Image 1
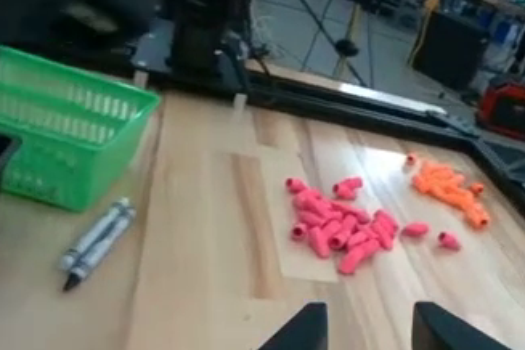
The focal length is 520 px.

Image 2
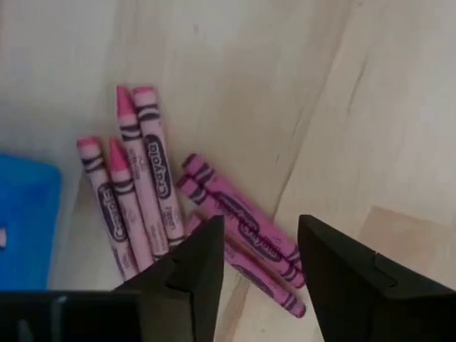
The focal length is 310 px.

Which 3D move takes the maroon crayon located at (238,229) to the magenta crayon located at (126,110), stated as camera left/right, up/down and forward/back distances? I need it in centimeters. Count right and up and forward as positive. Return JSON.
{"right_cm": -4.6, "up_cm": 5.2, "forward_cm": -1.7}
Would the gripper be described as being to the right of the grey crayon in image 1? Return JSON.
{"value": true}
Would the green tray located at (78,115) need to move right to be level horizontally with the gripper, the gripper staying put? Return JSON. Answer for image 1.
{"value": true}
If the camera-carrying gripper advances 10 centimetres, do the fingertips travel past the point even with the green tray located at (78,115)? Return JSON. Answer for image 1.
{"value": false}
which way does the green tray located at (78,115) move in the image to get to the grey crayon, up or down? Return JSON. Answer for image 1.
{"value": "down"}
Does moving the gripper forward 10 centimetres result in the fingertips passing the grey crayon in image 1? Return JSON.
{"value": false}
